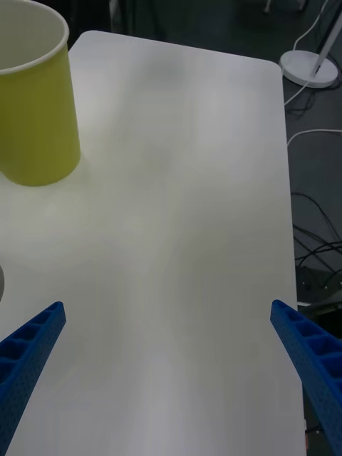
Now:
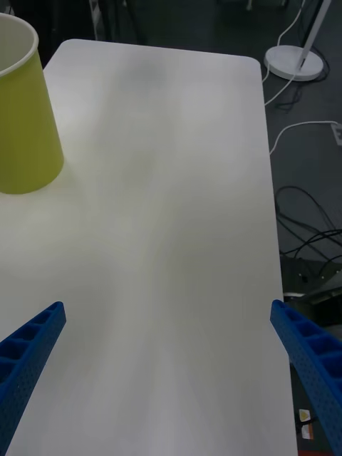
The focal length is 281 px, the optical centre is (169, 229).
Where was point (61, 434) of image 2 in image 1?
[69, 434]
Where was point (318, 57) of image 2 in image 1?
[333, 65]
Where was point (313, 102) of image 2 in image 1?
[325, 110]
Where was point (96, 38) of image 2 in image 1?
[112, 29]
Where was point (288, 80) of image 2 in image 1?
[301, 86]
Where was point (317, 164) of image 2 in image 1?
[326, 172]
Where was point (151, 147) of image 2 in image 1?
[169, 148]
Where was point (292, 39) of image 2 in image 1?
[308, 45]
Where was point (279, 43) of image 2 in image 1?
[295, 48]
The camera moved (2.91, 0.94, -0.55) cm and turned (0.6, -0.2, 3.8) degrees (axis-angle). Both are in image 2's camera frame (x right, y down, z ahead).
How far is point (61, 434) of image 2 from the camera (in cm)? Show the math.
Same point in image 1: (69, 434)
Lens distortion: small
With the camera's turn undone = (69, 434) rotated by (-0.6, 0.2, -3.8) degrees = (83, 445)
Parallax in x = 83 - 61 = 22 px
Pixels from centre = 83 - 169 = -86 px
Depth = (focal length * move right - pixels from centre * move ahead) / parallax = (281 * 2.91 - (-86) * (-0.55)) / 22 = (817.71 - 47.3) / 22 = 770.41 / 22 = 35.0 cm
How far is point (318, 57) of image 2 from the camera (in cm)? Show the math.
Same point in image 1: (333, 65)
Lens distortion: small
With the camera's turn undone = (333, 65) rotated by (-0.6, 0.2, -3.8) degrees = (322, 58)
Parallax in x = 322 - 318 = 4 px, too small to triangulate
Depth by eye ≈ 222.2 cm
